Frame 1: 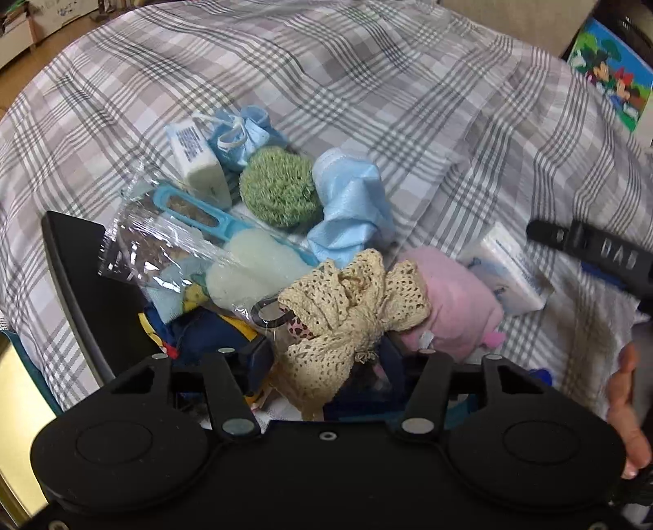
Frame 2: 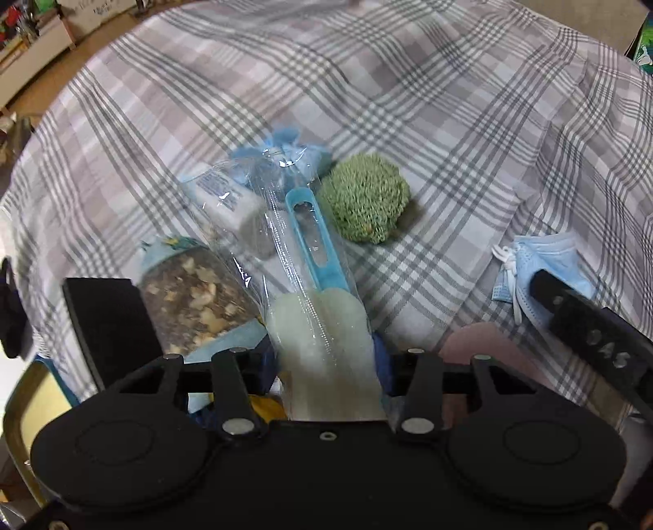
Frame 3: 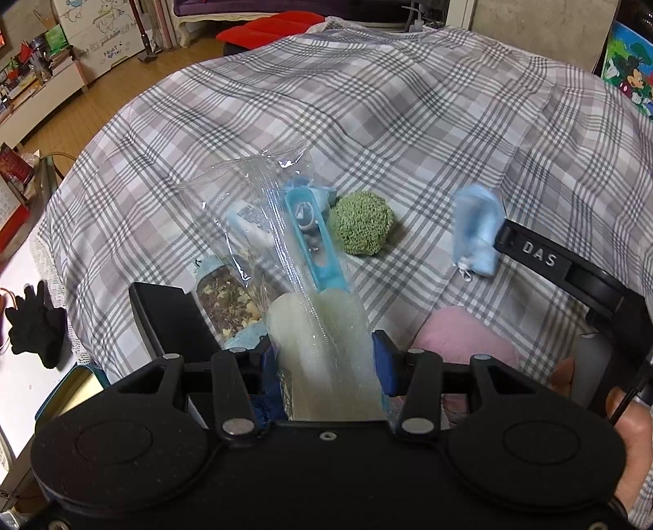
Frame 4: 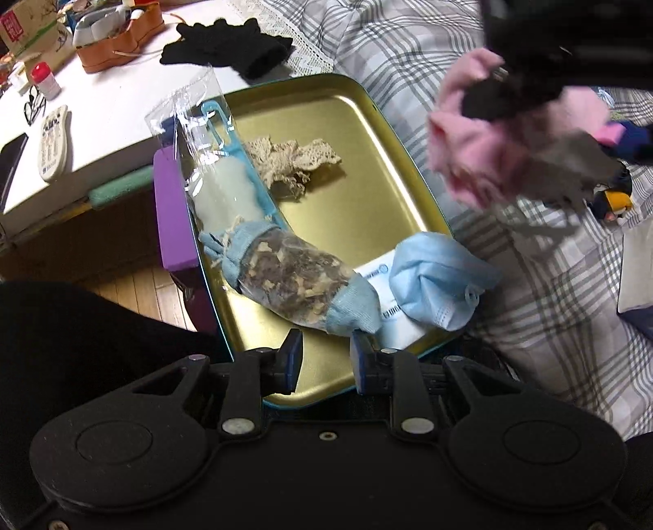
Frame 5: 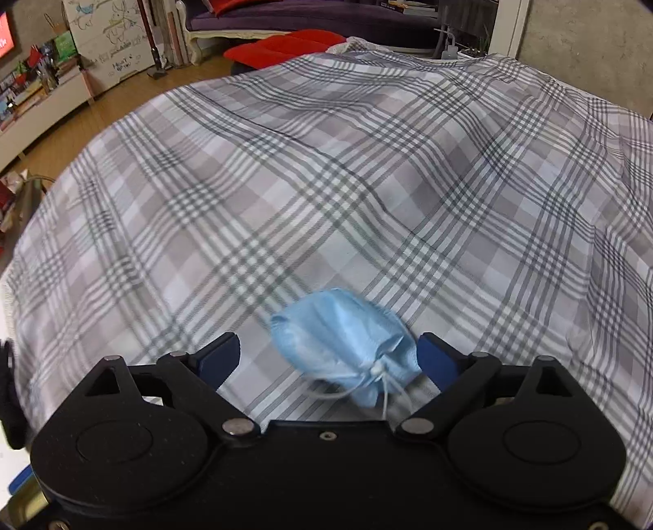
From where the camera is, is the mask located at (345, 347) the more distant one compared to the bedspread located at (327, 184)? Nope.
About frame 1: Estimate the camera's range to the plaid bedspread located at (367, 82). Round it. 13 inches.
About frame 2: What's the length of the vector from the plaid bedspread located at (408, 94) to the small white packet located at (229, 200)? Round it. 9 inches.
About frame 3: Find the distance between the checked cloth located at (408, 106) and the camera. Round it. 15 inches.
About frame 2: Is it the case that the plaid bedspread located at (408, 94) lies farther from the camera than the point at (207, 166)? Yep.
